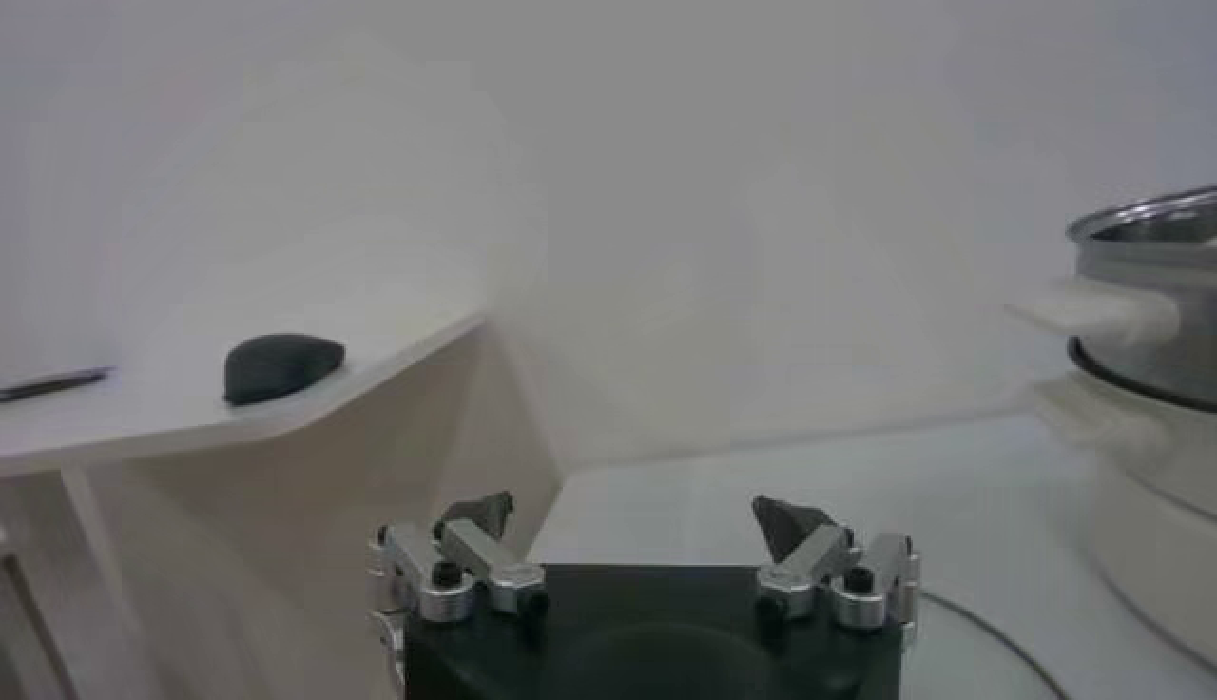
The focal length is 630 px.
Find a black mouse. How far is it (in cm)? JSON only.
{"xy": [282, 360], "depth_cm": 44.1}
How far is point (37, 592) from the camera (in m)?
0.91
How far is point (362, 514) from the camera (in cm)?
80.1
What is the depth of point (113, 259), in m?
0.76
